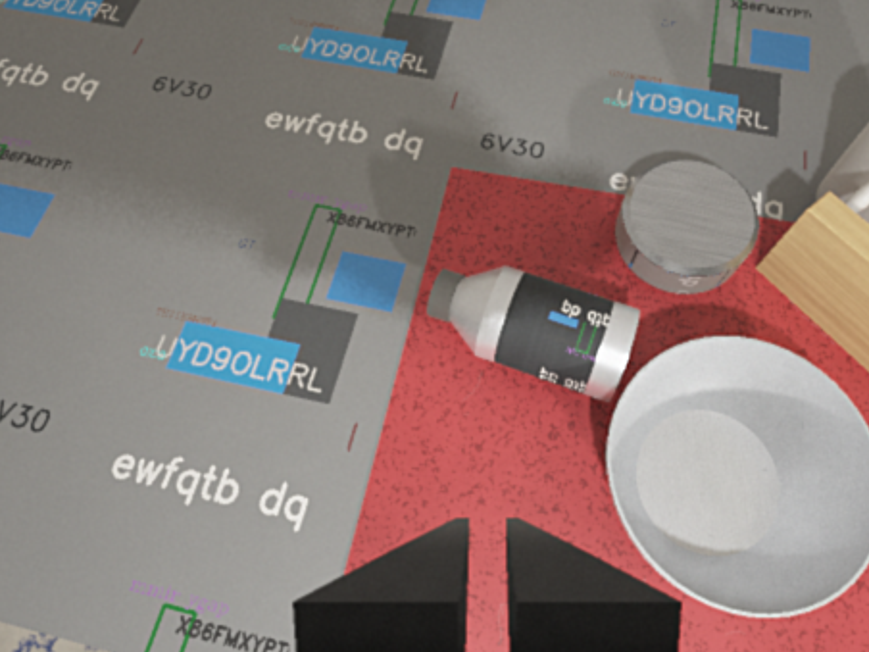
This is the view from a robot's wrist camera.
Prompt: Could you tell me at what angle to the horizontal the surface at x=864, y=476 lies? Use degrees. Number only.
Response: 80

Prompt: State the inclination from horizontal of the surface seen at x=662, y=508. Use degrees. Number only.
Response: 0

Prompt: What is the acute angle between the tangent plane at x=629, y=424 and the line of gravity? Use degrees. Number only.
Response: 27

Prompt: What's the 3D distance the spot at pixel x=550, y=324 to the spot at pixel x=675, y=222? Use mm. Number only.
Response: 113

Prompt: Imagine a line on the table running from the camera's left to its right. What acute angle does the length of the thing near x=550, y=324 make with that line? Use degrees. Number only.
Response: 22

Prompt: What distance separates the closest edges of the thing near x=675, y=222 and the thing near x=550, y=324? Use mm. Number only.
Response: 33

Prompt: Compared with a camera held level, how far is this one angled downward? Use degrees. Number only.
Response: 69

